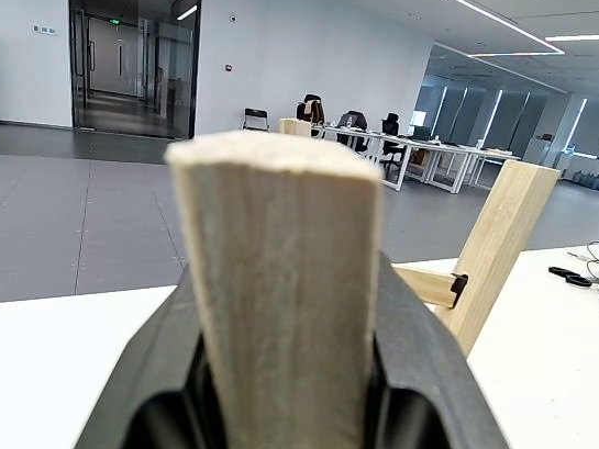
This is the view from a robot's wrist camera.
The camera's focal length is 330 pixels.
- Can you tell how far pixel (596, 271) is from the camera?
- 73.3 centimetres
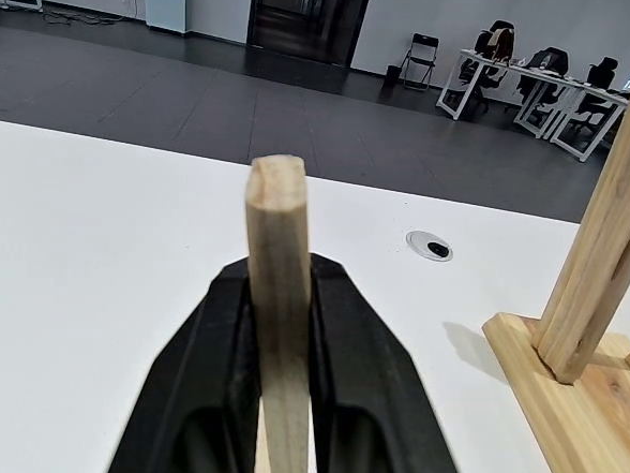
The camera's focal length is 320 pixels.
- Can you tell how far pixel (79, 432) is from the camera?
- 17.9 centimetres
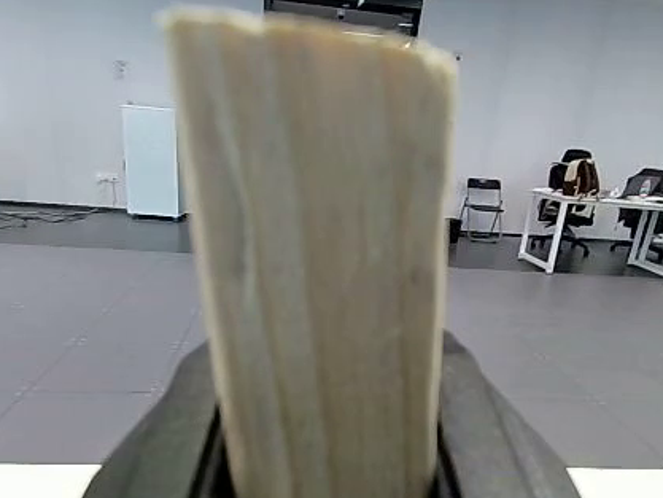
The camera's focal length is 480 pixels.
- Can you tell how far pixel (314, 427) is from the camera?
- 5.6 centimetres
